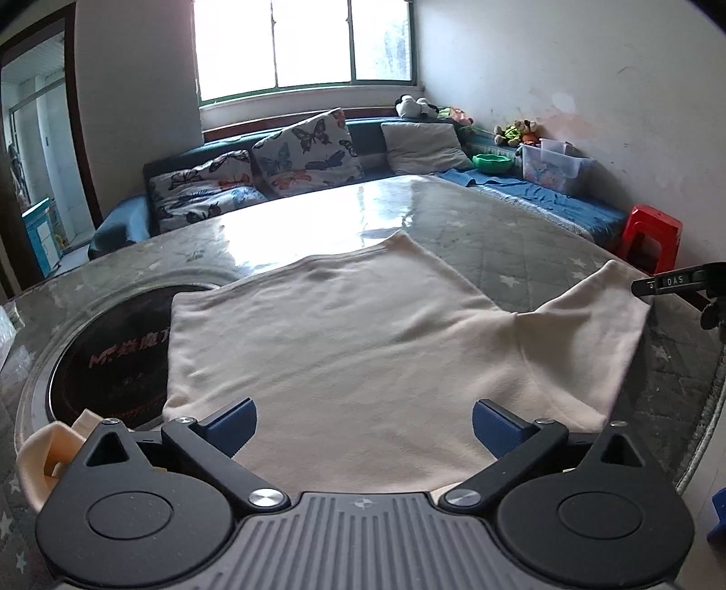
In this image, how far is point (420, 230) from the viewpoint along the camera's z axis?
0.449 meters

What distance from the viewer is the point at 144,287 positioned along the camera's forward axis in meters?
0.368

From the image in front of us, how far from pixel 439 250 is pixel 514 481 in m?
0.355

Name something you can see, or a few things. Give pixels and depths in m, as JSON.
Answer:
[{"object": "round black induction cooktop", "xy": [109, 354], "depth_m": 0.269}, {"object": "cream T-shirt", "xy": [345, 336], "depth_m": 0.265}, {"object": "quilted grey table", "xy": [490, 241], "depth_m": 0.415}]

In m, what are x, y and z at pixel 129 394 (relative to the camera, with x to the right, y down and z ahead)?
(-0.200, 0.064, 0.229)

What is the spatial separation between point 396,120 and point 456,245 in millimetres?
2156

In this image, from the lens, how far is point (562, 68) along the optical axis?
4.689ft

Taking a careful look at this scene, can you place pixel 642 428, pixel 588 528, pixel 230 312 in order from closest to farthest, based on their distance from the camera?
pixel 588 528, pixel 642 428, pixel 230 312

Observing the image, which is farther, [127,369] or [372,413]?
[127,369]

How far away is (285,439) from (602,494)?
6.83 inches

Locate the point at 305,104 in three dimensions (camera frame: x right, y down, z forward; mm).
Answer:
(-498, -1786, 2358)

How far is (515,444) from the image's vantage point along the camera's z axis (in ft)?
0.311

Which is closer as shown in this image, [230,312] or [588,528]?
[588,528]

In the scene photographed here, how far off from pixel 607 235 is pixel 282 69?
2697 millimetres

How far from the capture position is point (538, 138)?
74.07 inches

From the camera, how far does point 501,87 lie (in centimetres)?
195.4

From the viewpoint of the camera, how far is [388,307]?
0.295 meters

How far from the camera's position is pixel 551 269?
13.73 inches
